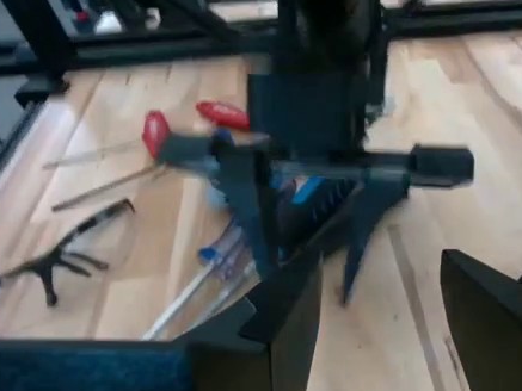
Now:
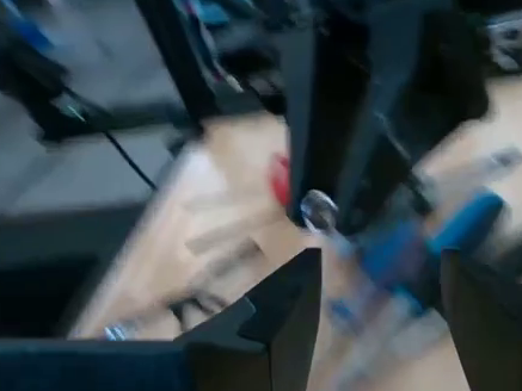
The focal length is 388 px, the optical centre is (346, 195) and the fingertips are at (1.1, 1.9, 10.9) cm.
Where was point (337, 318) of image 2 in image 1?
[206, 262]
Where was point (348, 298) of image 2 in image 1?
[215, 244]
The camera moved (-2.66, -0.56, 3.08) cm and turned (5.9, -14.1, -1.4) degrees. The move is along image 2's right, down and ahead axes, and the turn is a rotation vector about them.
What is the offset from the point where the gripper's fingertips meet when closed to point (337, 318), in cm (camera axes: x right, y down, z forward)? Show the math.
Same point in image 1: (206, 262)
Lens distortion: small
With the camera's turn undone = (206, 262) rotated by (-5.9, 14.1, 1.4) degrees = (303, 297)
Parallax in x = 303 - 337 = -34 px
Pixels from centre = 303 - 346 = -43 px
Depth = (focal length * move right - pixels from centre * move ahead) / parallax = (388 * (-2.66) - (-43) * 3.08) / (-34) = (-1032.08 - (-132.44)) / (-34) = -899.64 / (-34) = 26.5 cm
Right of the camera = (x - centre x) * depth / focal length = (337 - 346) * 26.5 / 388 = -0.6 cm
Down from the camera = (y - centre y) * depth / focal length = (318 - 195) * 26.5 / 388 = 8.4 cm
Offset = (right, down, depth) - fingertips = (-0.6, 8.4, 26.5) - (1.1, 1.9, 10.9) = (-1.7, 6.5, 15.6) cm
If I closed now, would that point be between the fingertips? no
